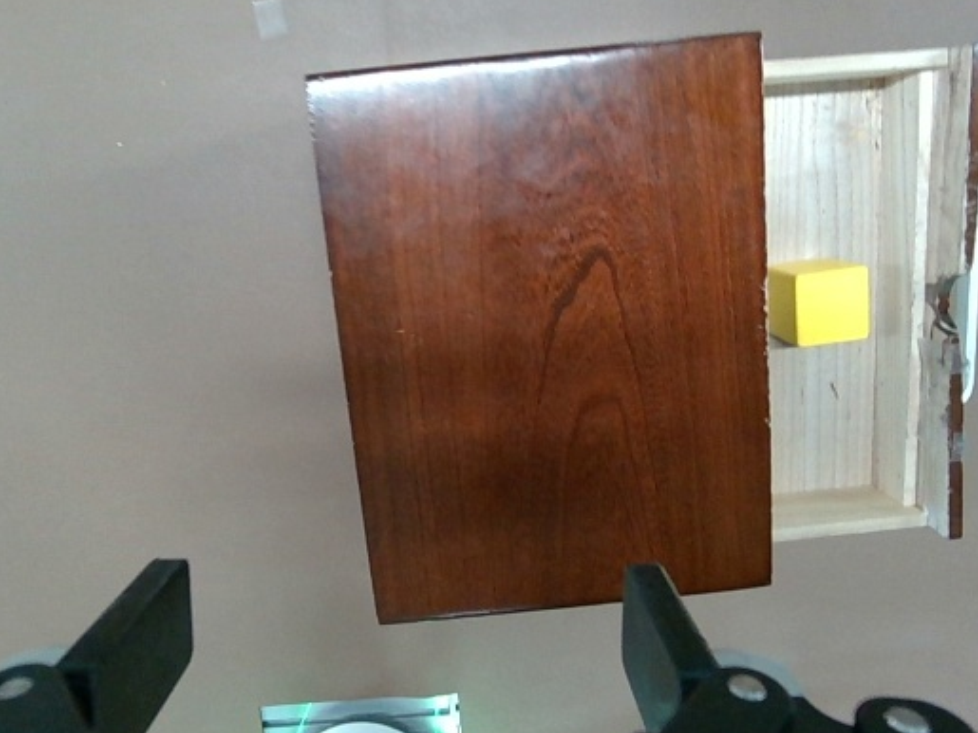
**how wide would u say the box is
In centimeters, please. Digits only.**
39.6

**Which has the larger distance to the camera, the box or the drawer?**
drawer

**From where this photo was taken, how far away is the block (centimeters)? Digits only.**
47.7

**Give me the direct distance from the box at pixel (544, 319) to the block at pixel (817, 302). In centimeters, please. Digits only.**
18.8

